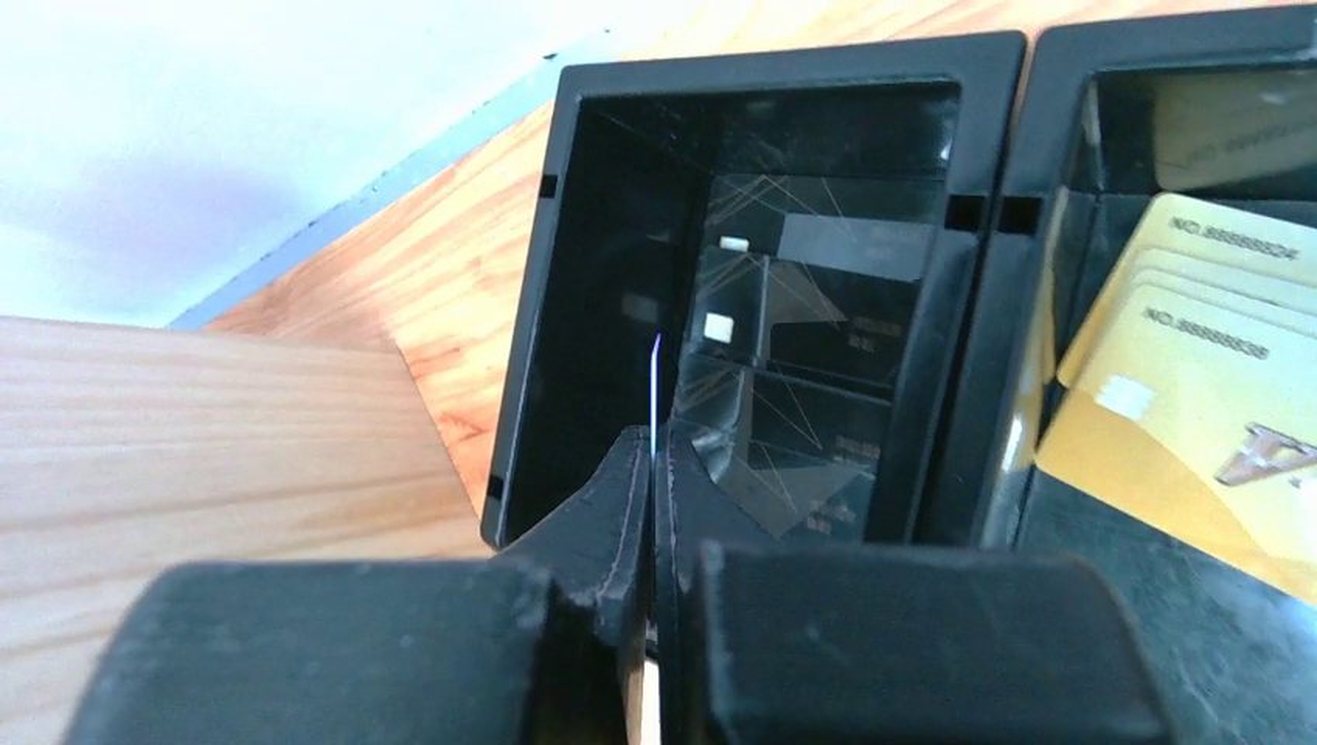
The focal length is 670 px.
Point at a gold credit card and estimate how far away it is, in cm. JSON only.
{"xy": [1182, 433], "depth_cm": 16.1}
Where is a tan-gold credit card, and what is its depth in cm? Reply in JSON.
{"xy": [1237, 239], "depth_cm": 15.9}
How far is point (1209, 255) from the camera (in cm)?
16.1
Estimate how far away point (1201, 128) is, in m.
0.130
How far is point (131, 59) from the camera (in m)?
0.275
